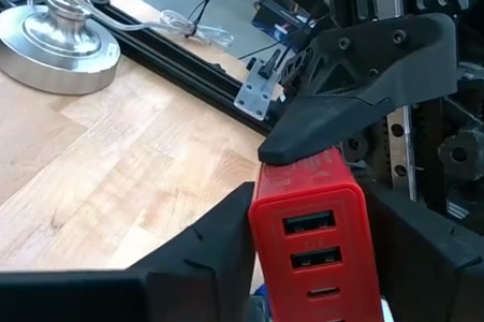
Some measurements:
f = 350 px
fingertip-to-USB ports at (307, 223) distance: 2.7 centimeters
